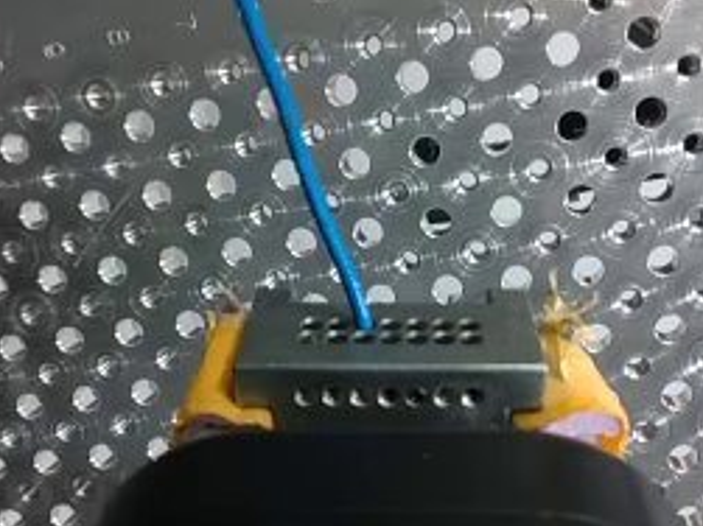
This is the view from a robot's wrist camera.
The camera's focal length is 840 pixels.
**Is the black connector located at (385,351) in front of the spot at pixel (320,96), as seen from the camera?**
yes

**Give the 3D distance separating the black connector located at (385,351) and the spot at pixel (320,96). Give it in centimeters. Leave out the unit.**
13.7

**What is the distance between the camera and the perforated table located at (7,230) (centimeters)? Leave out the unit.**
26.4

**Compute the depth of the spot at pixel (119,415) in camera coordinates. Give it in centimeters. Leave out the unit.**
27.3

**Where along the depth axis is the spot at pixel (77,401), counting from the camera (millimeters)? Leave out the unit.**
275

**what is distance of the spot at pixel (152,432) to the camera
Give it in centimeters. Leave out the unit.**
27.2

